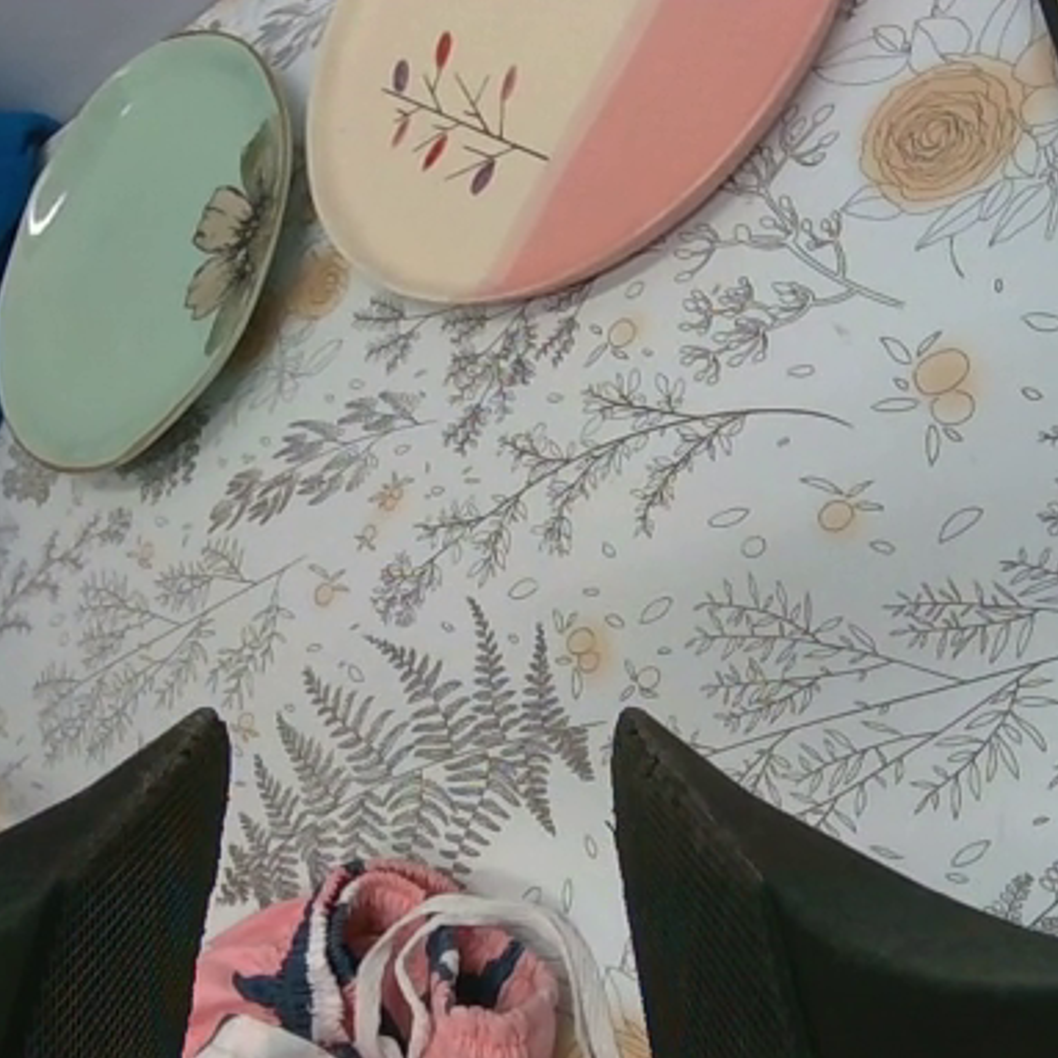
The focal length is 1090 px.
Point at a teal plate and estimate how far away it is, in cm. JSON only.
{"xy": [139, 263], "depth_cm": 48.2}
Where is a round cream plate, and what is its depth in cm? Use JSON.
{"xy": [540, 87], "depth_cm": 35.4}
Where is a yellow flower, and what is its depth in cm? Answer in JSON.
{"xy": [943, 133], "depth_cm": 27.5}
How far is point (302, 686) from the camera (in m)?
0.379
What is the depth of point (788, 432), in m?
0.286
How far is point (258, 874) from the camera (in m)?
0.374
